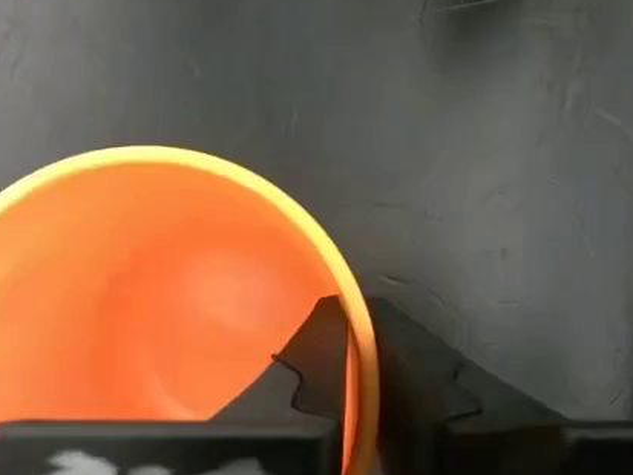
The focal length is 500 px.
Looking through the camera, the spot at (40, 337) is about 116 mm away.
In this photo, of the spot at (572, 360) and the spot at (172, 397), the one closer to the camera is the spot at (172, 397).
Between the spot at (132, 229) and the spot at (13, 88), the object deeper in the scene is the spot at (13, 88).
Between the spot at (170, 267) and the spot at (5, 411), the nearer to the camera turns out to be the spot at (5, 411).
